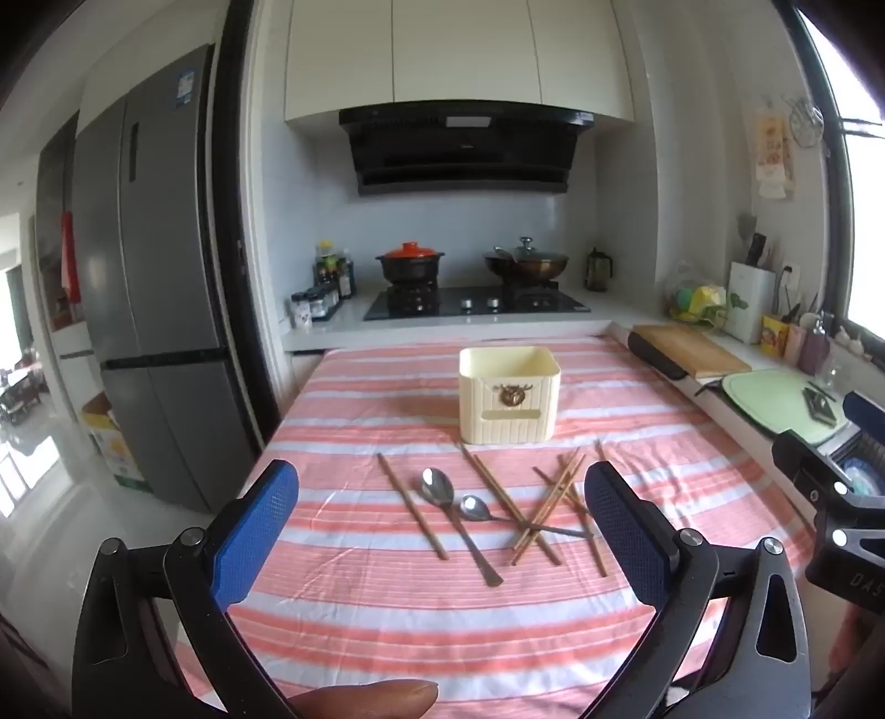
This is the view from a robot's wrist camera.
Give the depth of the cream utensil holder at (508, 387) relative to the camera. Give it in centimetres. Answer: 51.5
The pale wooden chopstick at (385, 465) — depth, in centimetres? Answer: 52.2
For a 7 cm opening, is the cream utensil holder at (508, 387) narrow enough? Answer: no
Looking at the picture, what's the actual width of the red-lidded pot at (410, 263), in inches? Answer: 8.1
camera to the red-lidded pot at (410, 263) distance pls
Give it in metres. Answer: 1.140
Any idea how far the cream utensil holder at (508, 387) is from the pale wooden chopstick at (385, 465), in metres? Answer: 0.227
